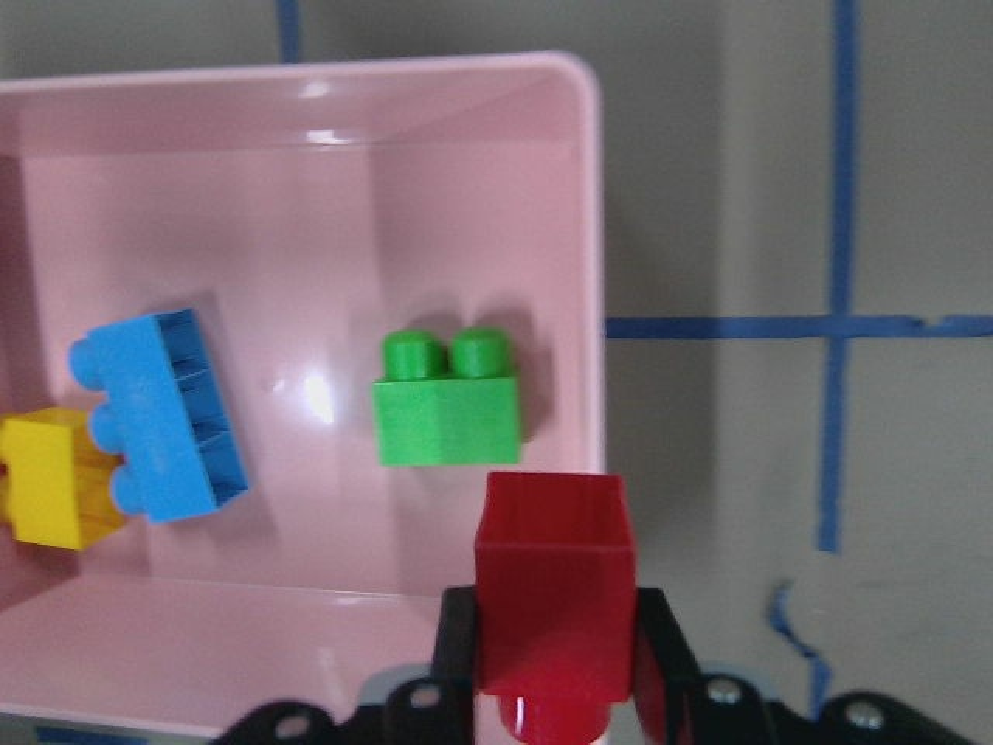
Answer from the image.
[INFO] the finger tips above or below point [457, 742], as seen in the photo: Above
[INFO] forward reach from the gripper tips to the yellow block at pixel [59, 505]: 162 millimeters
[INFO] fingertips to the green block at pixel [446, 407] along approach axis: 142 millimeters
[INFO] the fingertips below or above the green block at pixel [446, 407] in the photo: Below
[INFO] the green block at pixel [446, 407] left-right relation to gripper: Left
